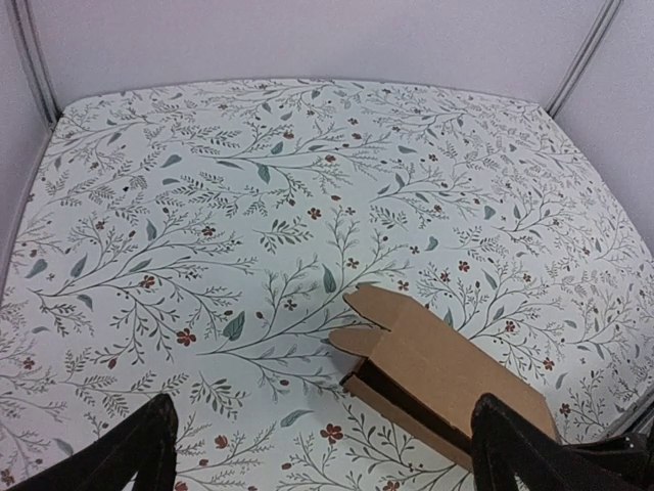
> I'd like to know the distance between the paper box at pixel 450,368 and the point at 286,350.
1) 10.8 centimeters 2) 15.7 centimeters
2) 15.7 centimeters
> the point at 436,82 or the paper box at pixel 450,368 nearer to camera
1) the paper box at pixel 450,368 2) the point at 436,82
1) the paper box at pixel 450,368
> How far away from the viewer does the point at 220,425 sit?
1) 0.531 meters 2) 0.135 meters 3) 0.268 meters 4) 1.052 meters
3) 0.268 meters
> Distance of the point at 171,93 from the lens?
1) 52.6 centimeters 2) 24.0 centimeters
1) 52.6 centimeters
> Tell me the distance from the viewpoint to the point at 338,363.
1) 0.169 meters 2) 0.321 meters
2) 0.321 meters
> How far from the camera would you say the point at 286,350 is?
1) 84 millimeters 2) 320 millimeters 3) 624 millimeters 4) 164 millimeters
2) 320 millimeters
